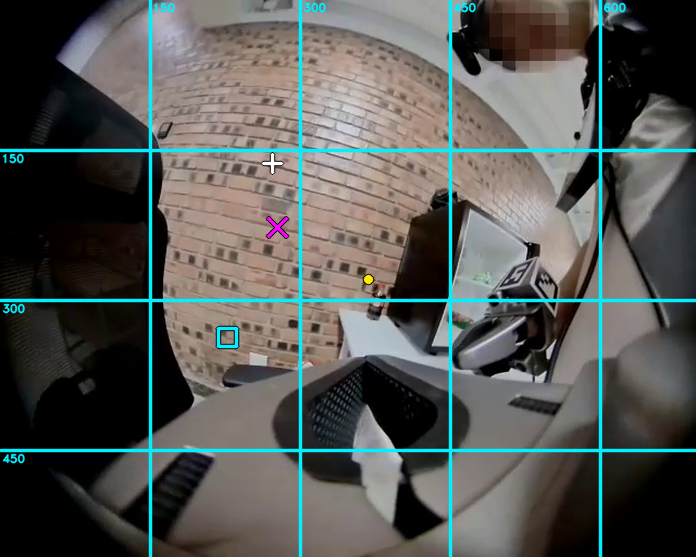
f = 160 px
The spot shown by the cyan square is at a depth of 0.621m.
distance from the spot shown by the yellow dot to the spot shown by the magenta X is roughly 0.438m
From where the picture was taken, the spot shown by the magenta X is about 0.607m away.
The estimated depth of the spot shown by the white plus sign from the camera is 0.556m.
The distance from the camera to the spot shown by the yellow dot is 0.718m.
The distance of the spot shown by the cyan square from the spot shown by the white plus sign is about 0.796m.
